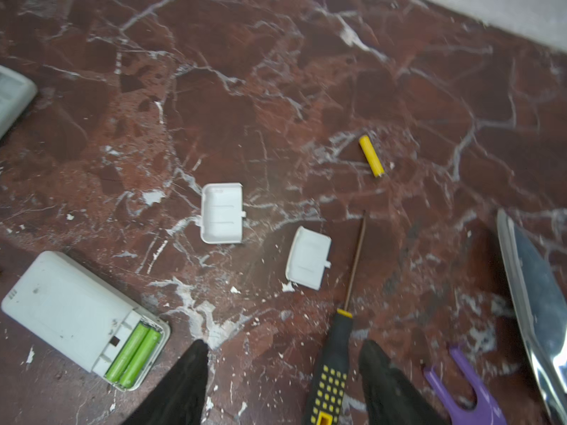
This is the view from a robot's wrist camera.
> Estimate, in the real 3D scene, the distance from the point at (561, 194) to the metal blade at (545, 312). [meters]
Around 0.139 m.
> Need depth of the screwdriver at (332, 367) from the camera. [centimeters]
Close to 19.3 cm.
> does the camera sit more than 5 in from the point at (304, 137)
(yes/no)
Yes.
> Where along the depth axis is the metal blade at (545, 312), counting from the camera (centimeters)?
Around 21.4 cm.
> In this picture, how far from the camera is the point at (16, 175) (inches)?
It's about 9.2 in away.
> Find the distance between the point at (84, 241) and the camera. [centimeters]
22.4 cm.
